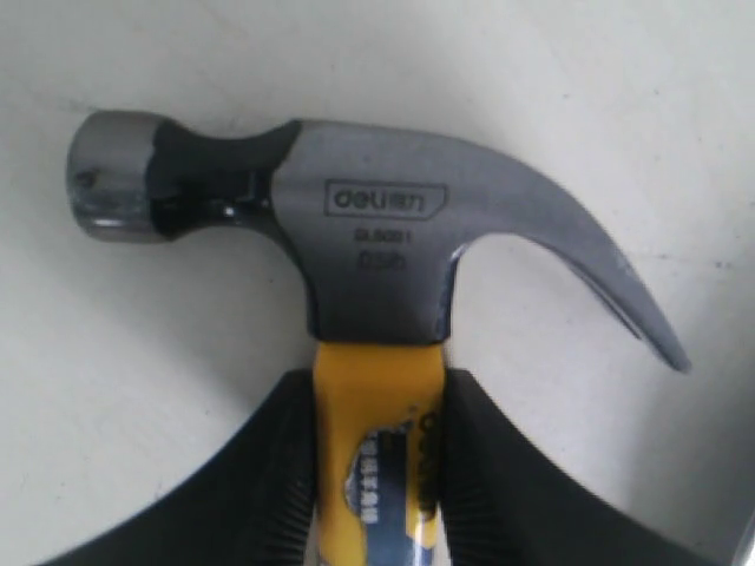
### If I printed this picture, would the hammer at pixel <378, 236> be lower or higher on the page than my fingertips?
higher

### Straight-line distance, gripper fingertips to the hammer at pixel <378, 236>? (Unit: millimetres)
~41 millimetres

